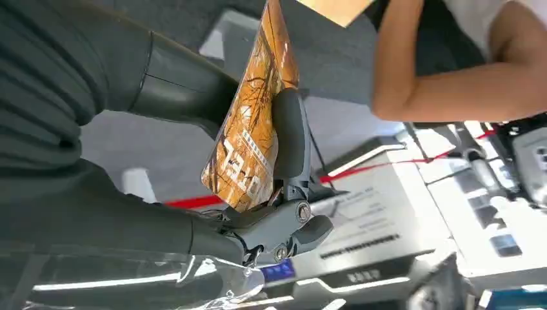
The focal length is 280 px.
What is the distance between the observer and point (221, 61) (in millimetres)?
1742

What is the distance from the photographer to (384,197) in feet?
17.005

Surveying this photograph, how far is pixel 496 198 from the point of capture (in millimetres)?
1575

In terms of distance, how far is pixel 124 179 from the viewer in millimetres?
2687

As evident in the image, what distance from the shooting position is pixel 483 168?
1.596 meters

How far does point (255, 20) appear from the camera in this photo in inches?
57.55

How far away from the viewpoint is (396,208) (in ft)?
16.526

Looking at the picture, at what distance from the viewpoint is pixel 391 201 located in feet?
16.728
